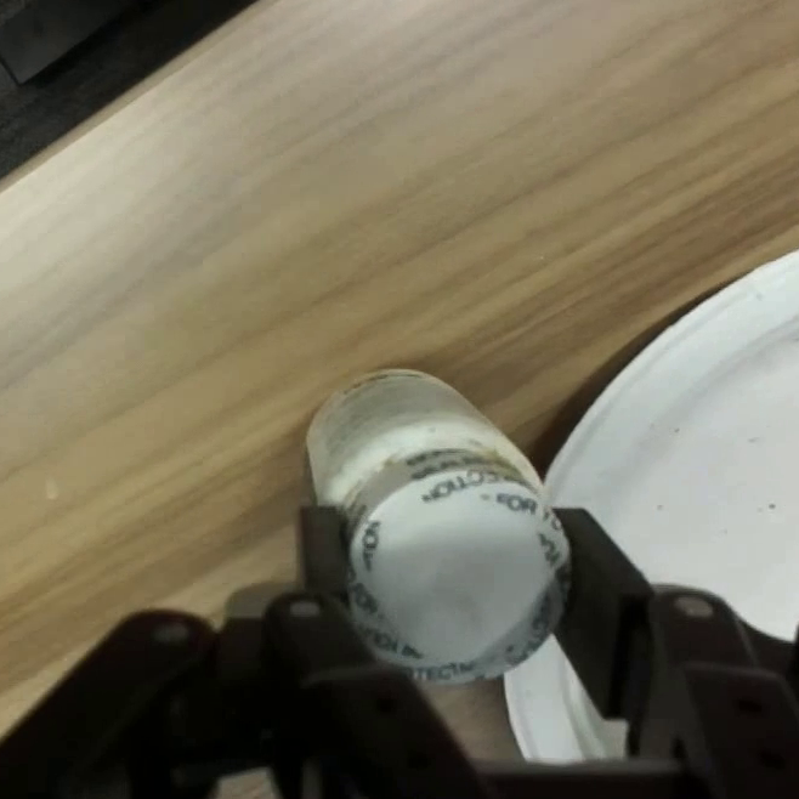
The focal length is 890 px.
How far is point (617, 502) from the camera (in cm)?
24.4
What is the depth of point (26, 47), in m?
1.163
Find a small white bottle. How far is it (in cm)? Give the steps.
Position in the image: (429, 477)
Edge pixels: (350, 550), (543, 491)
Size in the image = √((543 − 350)² + (550 − 491)²) = 202 px
Physical size ≈ 3.4 cm
Depth = focal length × physical size / size in the image = 890 × 3.4 / 202 = 15.0 cm
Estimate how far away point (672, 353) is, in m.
0.219
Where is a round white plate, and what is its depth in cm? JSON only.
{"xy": [752, 465], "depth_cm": 25.0}
